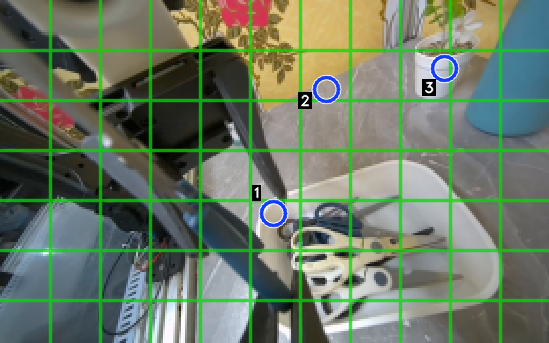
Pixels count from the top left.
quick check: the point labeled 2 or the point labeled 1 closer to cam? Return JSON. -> {"result": "point labeled 1"}
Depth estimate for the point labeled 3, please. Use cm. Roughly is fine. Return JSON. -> {"result_cm": 34}
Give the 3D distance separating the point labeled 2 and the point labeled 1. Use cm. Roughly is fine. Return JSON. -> {"result_cm": 41}
